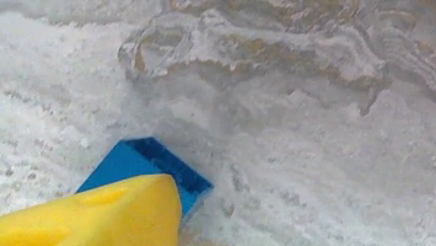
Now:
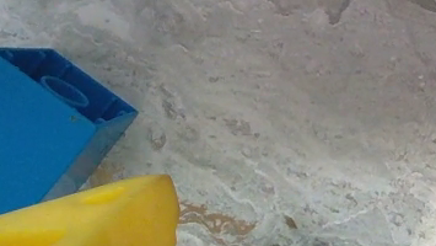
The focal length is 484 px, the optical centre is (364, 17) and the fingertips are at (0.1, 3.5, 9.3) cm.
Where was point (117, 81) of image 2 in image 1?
[199, 162]
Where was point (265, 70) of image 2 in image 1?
[311, 153]
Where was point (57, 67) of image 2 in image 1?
[157, 151]
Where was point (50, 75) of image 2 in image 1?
[154, 158]
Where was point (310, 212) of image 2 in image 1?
out of view
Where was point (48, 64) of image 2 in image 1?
[152, 149]
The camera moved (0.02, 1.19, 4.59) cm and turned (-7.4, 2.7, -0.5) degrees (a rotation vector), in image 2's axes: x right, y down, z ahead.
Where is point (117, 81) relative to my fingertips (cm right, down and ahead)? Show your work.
Same point in image 1: (199, 162)
Lens distortion: small
Corrected for the turn = (199, 162) rotated by (7.4, -2.7, 0.5) degrees = (177, 96)
Parallax in x = 177 - 117 = 60 px
Pixels from centre = 177 - 364 = -187 px
Depth = (focal length * move right - pixels from centre * move ahead) / parallax = (484 * 0.02 - (-187) * 4.59) / 60 = (9.68 - (-858.33)) / 60 = 868.01 / 60 = 14.5 cm
Right of the camera = (x - centre x) * depth / focal length = (117 - 364) * 14.5 / 484 = -7.4 cm
Down from the camera = (y - centre y) * depth / focal length = (81 - 17) * 14.5 / 484 = 1.9 cm
From the fingertips = (right, down, depth) - fingertips = (-7.4, 1.9, 14.5) - (0.1, 3.5, 9.3) = (-7.5, -1.6, 5.2) cm
Would closing now pinch that exact spot? no
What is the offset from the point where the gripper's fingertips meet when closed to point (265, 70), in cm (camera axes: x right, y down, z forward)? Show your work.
Same point in image 1: (311, 153)
Lens distortion: small
Corrected for the turn = (311, 153) rotated by (7.4, -2.7, 0.5) degrees = (289, 88)
Parallax in x = 289 - 265 = 24 px
Pixels from centre = 289 - 364 = -75 px
Depth = (focal length * move right - pixels from centre * move ahead) / parallax = (484 * 0.02 - (-75) * 4.59) / 24 = (9.68 - (-344.25)) / 24 = 353.93 / 24 = 14.7 cm
Right of the camera = (x - centre x) * depth / focal length = (265 - 364) * 14.7 / 484 = -3.0 cm
Down from the camera = (y - centre y) * depth / focal length = (70 - 17) * 14.7 / 484 = 1.6 cm
From the fingertips = (right, down, depth) - fingertips = (-3.0, 1.6, 14.7) - (0.1, 3.5, 9.3) = (-3.1, -1.9, 5.4) cm
Would closing now pinch that exact spot? no
